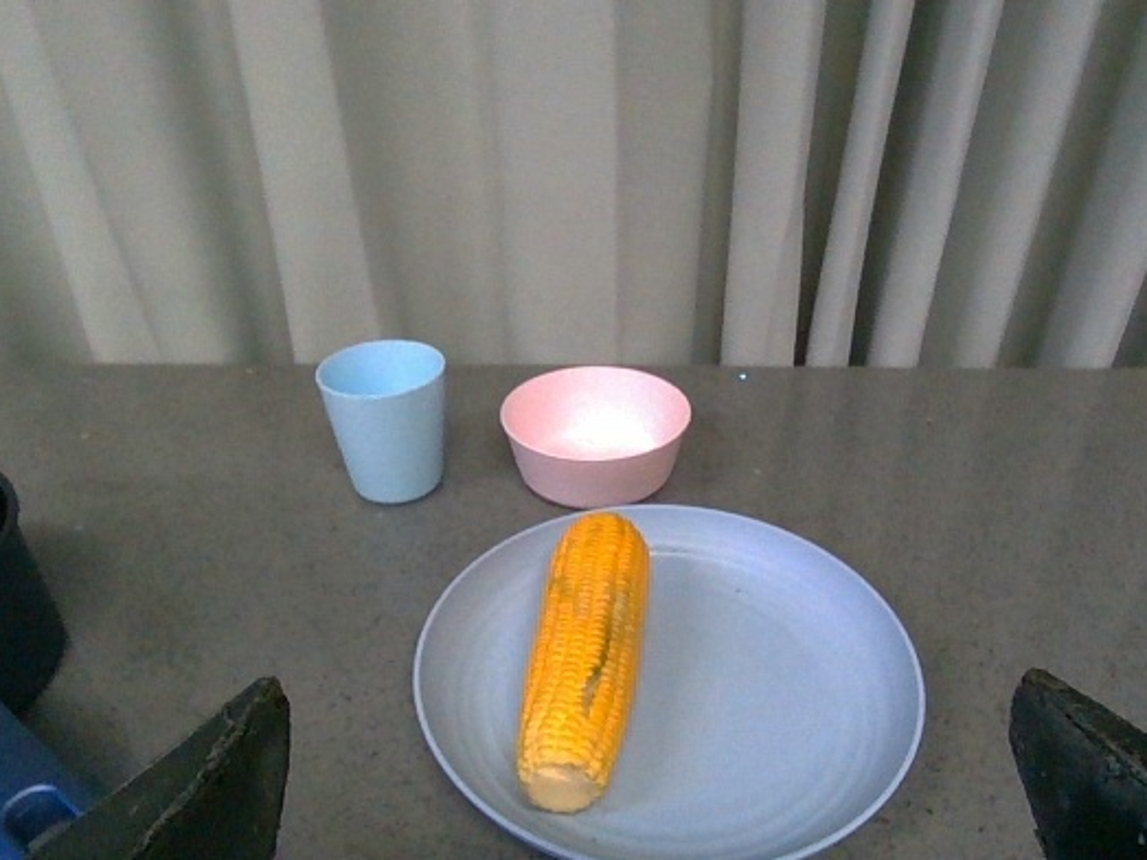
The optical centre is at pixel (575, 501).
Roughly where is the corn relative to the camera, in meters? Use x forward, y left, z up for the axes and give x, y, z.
[0.370, -0.005, -0.063]
